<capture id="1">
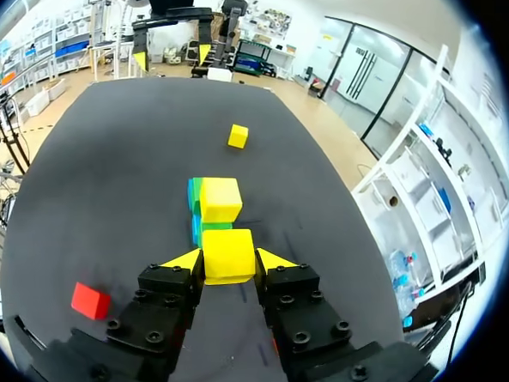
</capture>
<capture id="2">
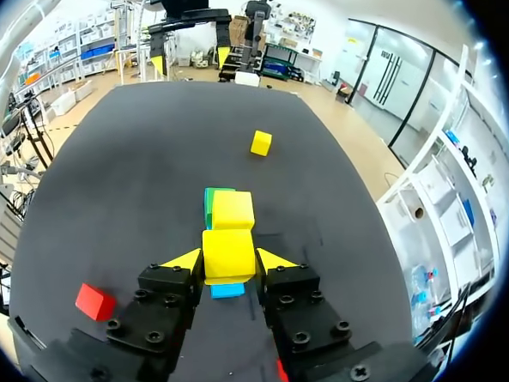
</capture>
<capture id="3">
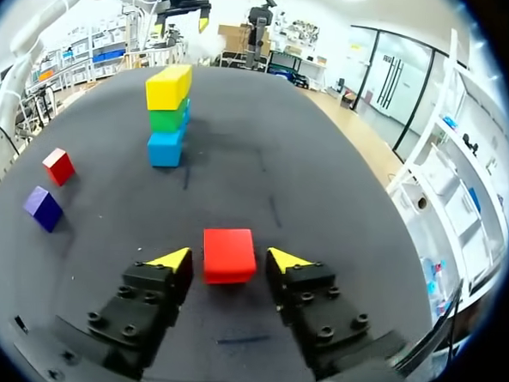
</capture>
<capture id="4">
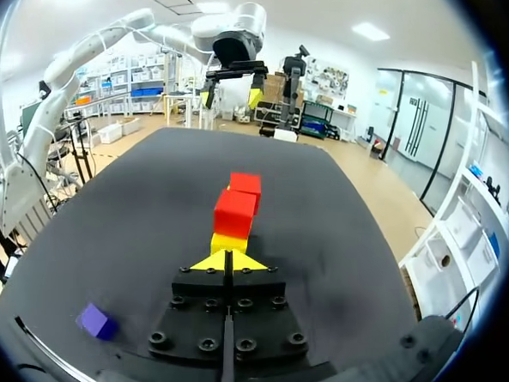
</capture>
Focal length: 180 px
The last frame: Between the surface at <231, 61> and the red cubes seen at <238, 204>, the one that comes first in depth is the red cubes seen at <238, 204>.
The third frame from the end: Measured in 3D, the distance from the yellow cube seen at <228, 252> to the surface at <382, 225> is 337 millimetres.
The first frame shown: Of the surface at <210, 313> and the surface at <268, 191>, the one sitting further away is the surface at <268, 191>.
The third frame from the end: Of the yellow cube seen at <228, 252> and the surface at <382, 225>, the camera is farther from the surface at <382, 225>.
